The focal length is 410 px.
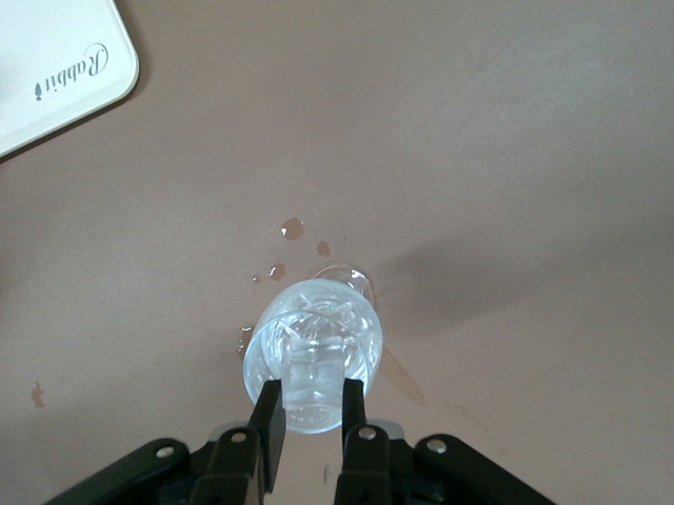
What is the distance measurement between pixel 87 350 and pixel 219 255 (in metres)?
0.180

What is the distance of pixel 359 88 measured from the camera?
1.249ft

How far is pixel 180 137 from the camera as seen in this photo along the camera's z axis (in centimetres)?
39.9

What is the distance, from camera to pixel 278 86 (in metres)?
0.387

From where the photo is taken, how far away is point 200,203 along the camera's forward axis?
403mm

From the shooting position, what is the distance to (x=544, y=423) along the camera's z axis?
15.34 inches

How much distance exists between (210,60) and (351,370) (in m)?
0.347

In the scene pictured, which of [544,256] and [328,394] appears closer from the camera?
[328,394]

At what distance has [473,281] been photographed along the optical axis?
385 millimetres

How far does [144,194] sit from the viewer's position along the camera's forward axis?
1.336ft

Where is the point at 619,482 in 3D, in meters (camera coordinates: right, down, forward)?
(0.269, 0.219, 0.388)

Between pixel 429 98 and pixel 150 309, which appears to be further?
pixel 150 309

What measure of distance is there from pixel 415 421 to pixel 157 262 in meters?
0.303

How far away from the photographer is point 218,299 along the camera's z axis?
0.408m

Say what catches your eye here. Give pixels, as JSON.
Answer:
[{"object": "clear ice cube", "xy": [314, 384]}]

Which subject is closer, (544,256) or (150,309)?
(544,256)

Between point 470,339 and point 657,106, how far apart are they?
26.6 cm

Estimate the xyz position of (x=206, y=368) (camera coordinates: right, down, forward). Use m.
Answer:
(-0.135, 0.117, 0.415)
